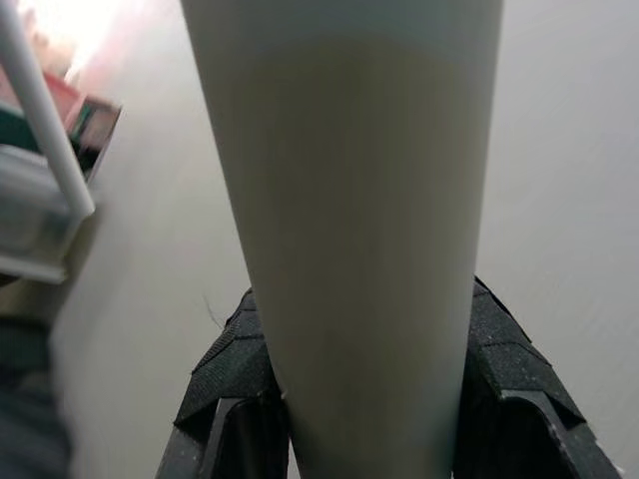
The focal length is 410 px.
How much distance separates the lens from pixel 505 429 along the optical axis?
5.8 cm

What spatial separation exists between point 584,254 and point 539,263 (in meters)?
0.02

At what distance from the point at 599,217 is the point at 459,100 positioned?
0.19 m

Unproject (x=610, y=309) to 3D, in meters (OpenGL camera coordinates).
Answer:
(0.135, -0.034, -0.187)

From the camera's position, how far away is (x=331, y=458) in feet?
0.21

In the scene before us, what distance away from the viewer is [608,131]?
207mm

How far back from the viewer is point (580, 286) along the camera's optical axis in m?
0.20

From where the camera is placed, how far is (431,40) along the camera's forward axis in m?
0.04

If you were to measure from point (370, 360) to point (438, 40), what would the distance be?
40mm

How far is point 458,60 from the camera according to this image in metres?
0.05

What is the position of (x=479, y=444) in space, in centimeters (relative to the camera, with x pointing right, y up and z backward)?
(2.4, -3.2, -6.2)

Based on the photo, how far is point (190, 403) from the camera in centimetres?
6.1

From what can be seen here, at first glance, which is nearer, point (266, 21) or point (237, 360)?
point (266, 21)

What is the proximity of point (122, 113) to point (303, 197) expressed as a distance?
0.77 m

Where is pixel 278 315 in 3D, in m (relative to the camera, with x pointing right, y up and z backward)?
(-0.006, -0.011, -0.056)

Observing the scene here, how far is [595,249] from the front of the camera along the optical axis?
197 mm

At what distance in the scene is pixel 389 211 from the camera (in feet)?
0.17

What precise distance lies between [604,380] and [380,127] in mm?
196

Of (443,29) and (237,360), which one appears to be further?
(237,360)
